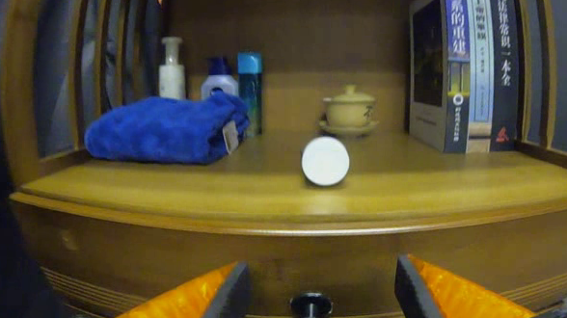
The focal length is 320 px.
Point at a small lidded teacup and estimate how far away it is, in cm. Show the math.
Pixel: (349, 108)
Opposite edges: (322, 111), (373, 111)
Size in the image = 373 - 322 = 51 px
True size ≈ 9.2 cm
Distance from the camera = focal length * true size / size in the image = 320 * 9.2 / 51 = 57.7 cm
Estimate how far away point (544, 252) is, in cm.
21.6
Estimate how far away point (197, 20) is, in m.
0.604
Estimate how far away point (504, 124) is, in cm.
43.4
